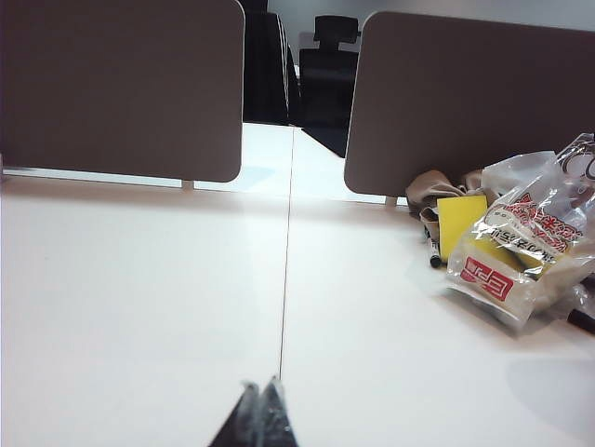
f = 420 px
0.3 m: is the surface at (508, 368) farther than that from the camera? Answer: Yes
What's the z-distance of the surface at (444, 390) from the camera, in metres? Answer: The depth is 0.386 m.
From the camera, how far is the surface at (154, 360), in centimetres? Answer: Looks like 39.1 cm.
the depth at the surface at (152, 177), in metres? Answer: I'd estimate 0.796 m.
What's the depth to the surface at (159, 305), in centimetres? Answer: Roughly 46.8 cm from the viewpoint.
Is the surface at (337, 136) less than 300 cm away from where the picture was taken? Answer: Yes
